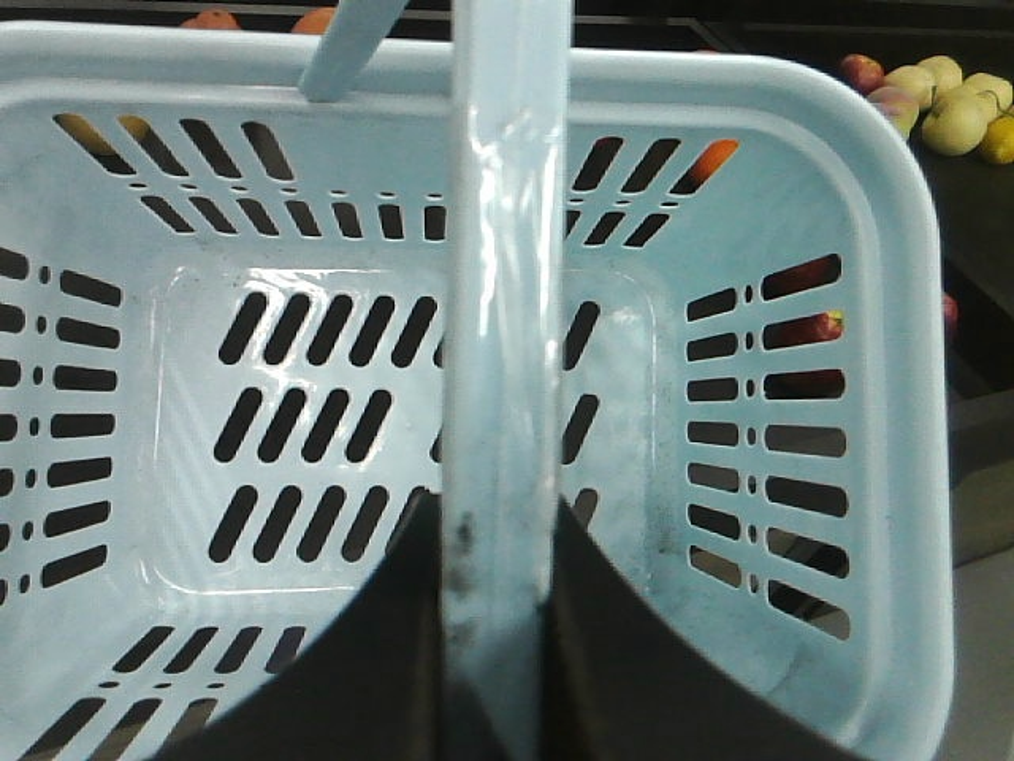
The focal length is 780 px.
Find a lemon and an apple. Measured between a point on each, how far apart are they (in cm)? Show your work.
Lemon: at (998, 143), depth ≈ 115.4 cm
Apple: at (864, 72), depth ≈ 115.6 cm
Difference across the image ≈ 22.3 cm
Depth difference = 115.6 - 115.4 = 0.2 cm
Total distance = √(difference across the image² + depth difference²) = √(22.3² + 0.2²) = 22.3 cm
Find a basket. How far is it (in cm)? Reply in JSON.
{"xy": [224, 281], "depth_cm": 32.8}
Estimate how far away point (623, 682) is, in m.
0.069
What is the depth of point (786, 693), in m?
0.230
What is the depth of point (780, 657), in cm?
24.4
